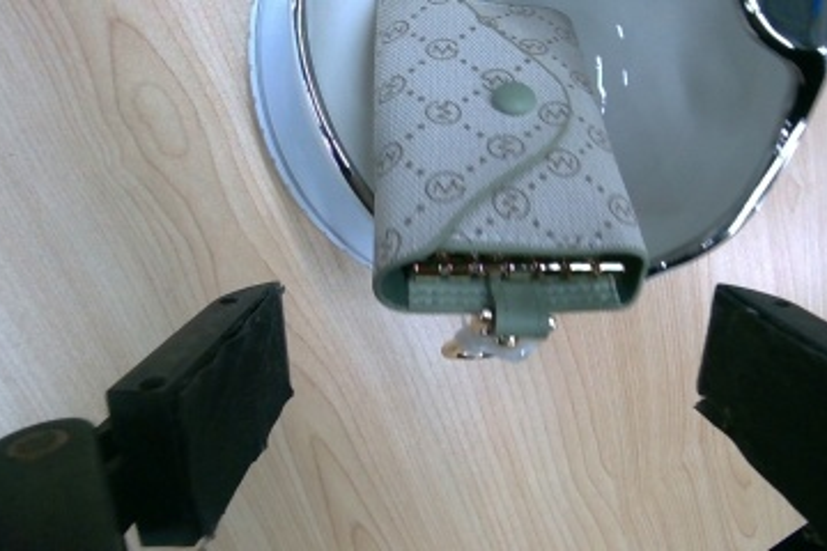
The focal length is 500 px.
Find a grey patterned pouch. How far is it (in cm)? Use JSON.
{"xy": [508, 242], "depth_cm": 10.2}
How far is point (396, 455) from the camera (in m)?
0.223
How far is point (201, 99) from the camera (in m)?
0.169
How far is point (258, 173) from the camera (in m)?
0.180
